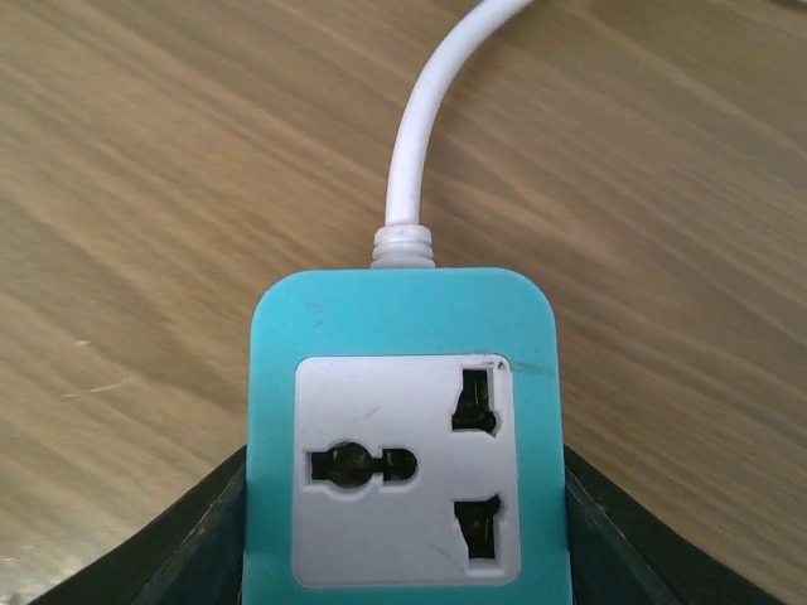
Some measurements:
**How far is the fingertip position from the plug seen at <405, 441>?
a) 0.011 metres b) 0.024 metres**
b

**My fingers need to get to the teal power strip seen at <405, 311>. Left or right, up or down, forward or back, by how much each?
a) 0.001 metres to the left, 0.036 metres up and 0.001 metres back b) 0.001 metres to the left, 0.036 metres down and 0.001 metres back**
a

